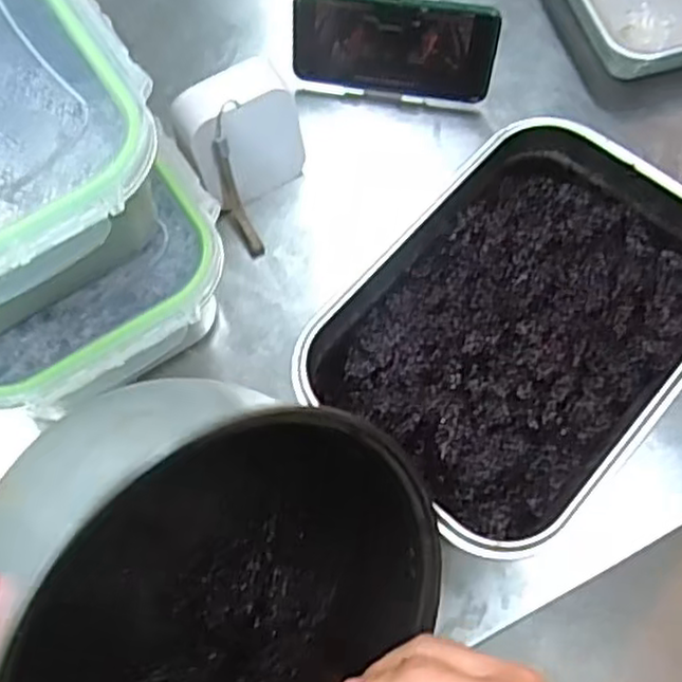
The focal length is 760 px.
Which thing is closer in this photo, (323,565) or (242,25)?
(323,565)

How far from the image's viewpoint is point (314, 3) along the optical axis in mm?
608

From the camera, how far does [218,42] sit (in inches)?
27.40

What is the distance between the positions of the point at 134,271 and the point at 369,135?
0.902 feet

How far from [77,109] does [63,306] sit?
124 mm

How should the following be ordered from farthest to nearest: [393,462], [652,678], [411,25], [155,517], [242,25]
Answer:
[652,678] → [242,25] → [411,25] → [155,517] → [393,462]

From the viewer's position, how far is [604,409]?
1.625 feet

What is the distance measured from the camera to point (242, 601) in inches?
18.11

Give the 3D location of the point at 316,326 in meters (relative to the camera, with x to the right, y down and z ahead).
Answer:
(-0.016, -0.009, 0.482)

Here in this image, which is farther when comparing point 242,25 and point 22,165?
point 242,25

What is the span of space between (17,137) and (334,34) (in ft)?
1.014

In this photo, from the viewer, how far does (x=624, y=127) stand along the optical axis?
2.132 ft

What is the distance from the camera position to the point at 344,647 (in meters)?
0.454

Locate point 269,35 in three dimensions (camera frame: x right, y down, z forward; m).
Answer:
(-0.066, -0.280, 0.695)

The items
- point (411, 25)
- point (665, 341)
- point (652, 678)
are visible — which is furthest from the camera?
point (652, 678)

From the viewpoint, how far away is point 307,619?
0.468 metres

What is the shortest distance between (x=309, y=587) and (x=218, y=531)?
0.069 m

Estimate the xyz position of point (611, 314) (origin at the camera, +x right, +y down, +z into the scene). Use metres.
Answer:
(0.179, -0.017, 0.509)

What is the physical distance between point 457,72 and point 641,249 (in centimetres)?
21.3

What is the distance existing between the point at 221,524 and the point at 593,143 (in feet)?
1.182

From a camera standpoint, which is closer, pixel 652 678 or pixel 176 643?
pixel 176 643

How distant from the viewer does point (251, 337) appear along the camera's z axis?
58.1cm

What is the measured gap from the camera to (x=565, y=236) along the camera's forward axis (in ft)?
1.777
